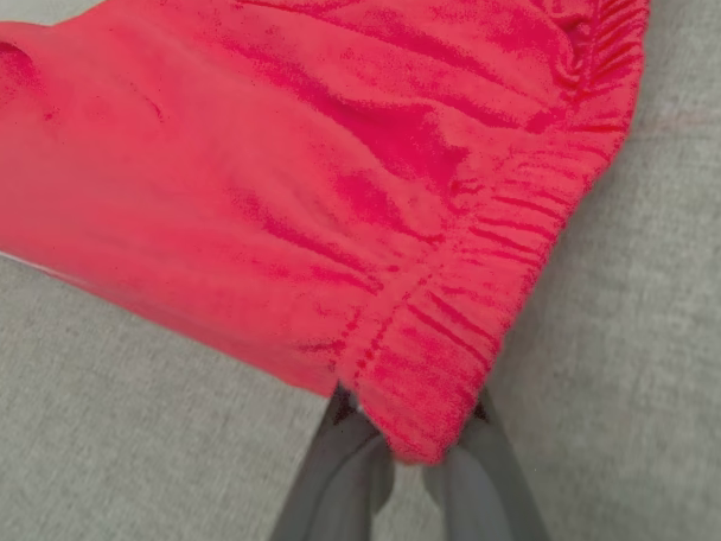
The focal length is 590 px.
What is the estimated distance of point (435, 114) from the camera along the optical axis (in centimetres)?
15.3

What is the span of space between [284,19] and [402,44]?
48 mm

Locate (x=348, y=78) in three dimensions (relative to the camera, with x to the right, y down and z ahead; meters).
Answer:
(-0.004, -0.057, 0.176)

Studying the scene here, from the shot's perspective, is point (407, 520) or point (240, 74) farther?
point (240, 74)

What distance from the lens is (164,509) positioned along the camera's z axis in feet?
0.487

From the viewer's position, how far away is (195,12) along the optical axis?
22.9cm

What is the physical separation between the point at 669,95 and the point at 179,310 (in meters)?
0.136

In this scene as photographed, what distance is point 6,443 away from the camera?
199 millimetres

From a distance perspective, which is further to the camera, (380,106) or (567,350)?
(380,106)

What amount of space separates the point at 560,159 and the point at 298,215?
68mm

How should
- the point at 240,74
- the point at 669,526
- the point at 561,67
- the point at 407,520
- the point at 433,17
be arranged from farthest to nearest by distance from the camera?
the point at 240,74, the point at 433,17, the point at 561,67, the point at 407,520, the point at 669,526

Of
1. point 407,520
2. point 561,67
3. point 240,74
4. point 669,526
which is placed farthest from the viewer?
point 240,74

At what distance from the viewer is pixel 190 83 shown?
20.8 centimetres

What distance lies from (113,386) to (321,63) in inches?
4.66

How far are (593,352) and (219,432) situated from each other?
9.4 centimetres

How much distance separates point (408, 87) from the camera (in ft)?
0.540

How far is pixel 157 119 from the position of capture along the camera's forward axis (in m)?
0.212

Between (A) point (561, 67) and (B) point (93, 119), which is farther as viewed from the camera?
(B) point (93, 119)

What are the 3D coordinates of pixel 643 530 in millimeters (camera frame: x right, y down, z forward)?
(47, 43, 93)

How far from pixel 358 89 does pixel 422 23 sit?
2.8cm

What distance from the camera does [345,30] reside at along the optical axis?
7.31 inches

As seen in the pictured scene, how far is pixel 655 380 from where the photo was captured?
0.338ft

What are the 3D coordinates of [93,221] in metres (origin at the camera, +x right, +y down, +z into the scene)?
(-0.084, -0.015, 0.190)
